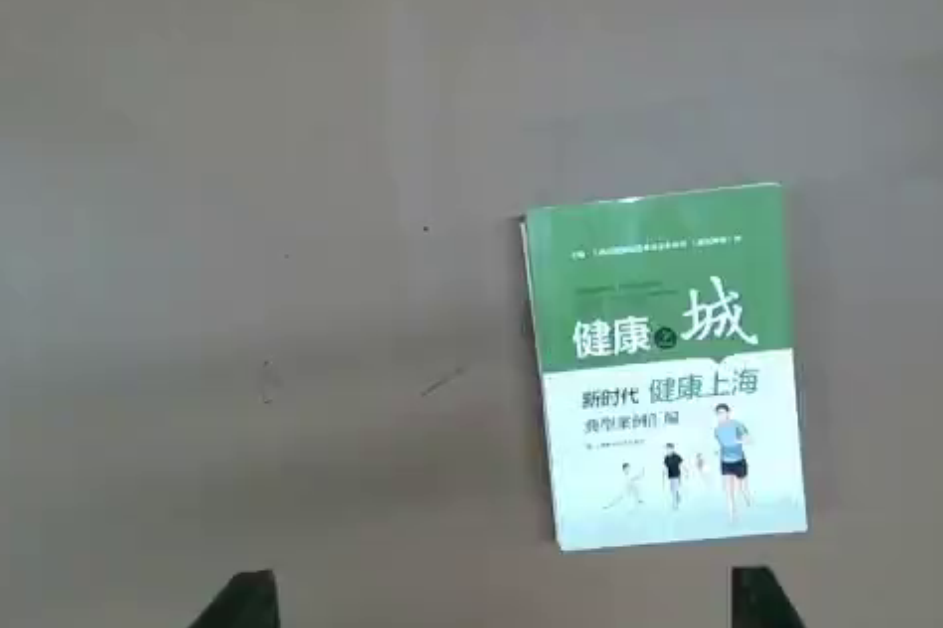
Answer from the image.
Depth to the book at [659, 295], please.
52.3 centimetres
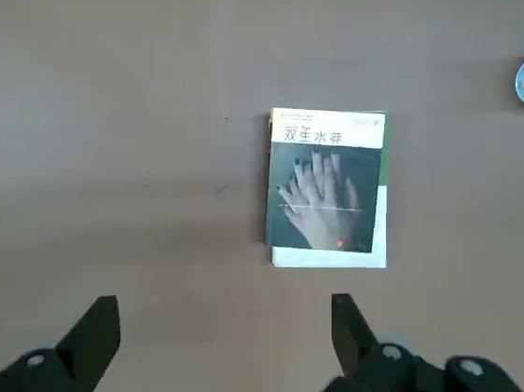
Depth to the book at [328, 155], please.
53.7 centimetres
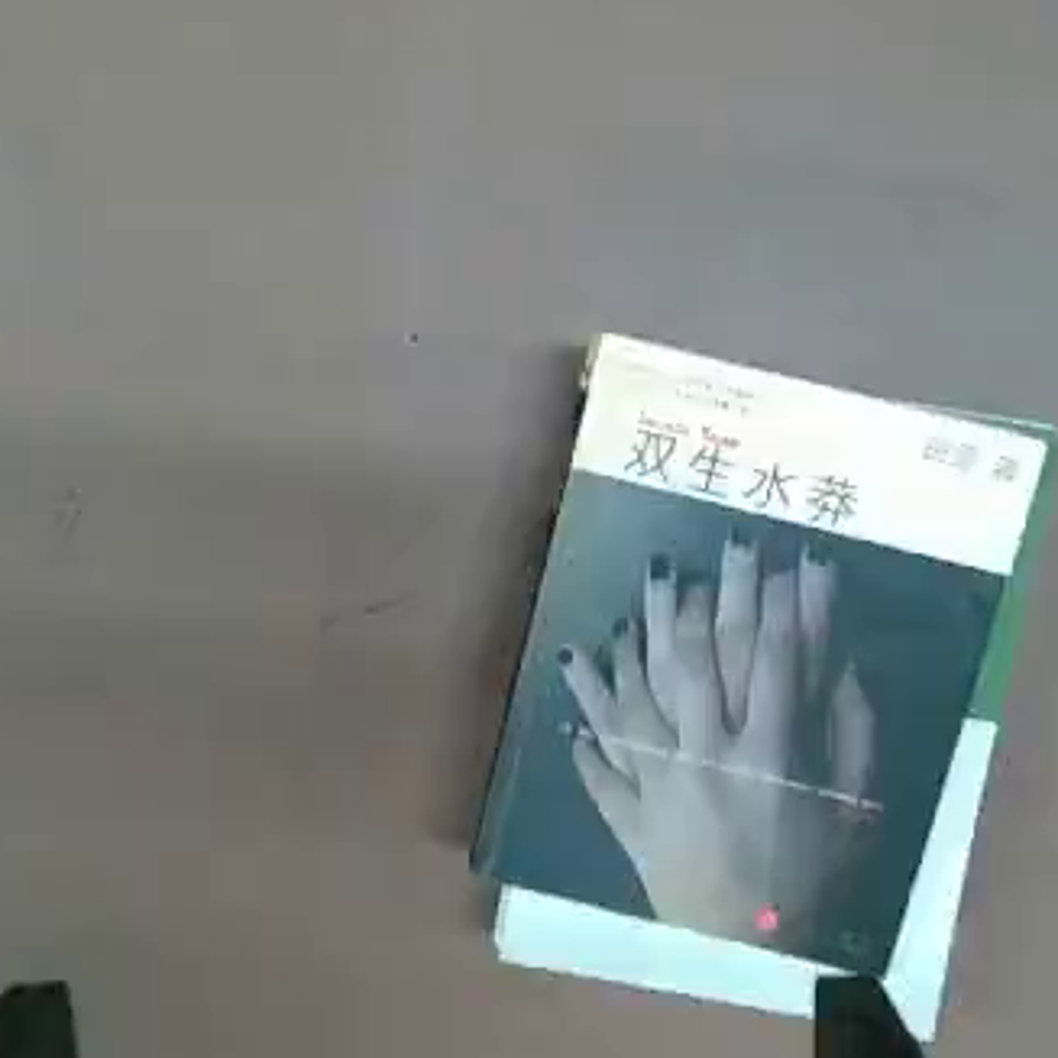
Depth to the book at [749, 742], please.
47.0 centimetres
